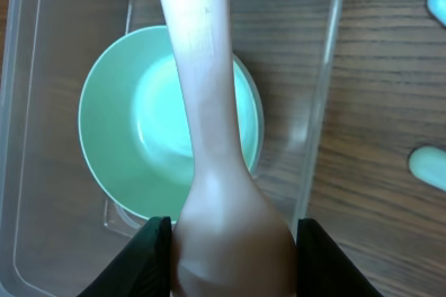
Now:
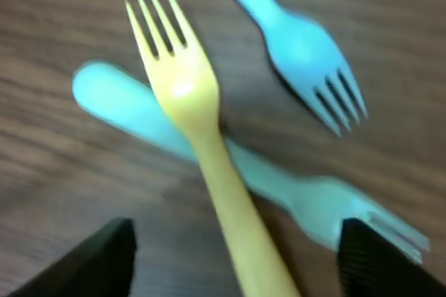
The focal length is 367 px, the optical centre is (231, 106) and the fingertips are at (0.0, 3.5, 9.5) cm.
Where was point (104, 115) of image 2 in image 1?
[434, 182]
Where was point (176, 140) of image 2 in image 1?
out of view
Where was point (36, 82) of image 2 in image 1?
[376, 159]
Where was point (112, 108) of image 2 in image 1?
[442, 179]
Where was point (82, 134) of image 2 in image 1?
[413, 193]
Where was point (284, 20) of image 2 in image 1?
out of view
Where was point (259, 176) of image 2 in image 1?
out of view
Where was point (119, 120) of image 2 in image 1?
out of view
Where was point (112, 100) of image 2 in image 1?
[441, 174]
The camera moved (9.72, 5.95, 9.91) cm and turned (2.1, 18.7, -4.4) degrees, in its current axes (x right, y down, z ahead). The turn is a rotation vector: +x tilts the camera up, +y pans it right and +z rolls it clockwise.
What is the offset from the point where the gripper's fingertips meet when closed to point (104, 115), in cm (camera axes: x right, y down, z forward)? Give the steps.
Match in image 1: (434, 182)
Lens distortion: small
With the camera's turn undone = (434, 182) rotated by (-2.1, -18.7, 4.4) degrees = (292, 197)
Disparity in x = 292 - 104 = 188 px
Pixels from centre = 292 - 231 = 61 px
Depth = (focal length * move right - pixels from centre * move ahead) / disparity = (367 * 9.72 - 61 * 9.91) / 188 = (3567.24 - 604.51) / 188 = 2962.73 / 188 = 15.8 cm
Right of the camera = (x - centre x) * depth / focal length = (104 - 231) * 15.8 / 367 = -5.5 cm
Down from the camera = (y - centre y) * depth / focal length = (115 - 106) * 15.8 / 367 = 0.4 cm
From the fingertips = (right, down, depth) - fingertips = (-5.5, 0.4, 15.8) - (0.0, 3.5, 9.5) = (-5.5, -3.1, 6.3) cm
If I closed now, would that point be between the fingertips? no
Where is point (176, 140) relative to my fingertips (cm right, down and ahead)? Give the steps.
Match in image 1: out of view, so can't triangulate
Depth by eye ≈ 15.2 cm
Right of the camera = (x - centre x) * depth / focal length = (176 - 231) * 15.2 / 367 = -2.3 cm
Down from the camera = (y - centre y) * depth / focal length = (140 - 106) * 15.2 / 367 = 1.4 cm
From the fingertips = (right, down, depth) - fingertips = (-2.3, 1.4, 15.2) - (0.0, 3.5, 9.5) = (-2.3, -2.1, 5.7) cm
If I closed now, would that point be between the fingertips? no
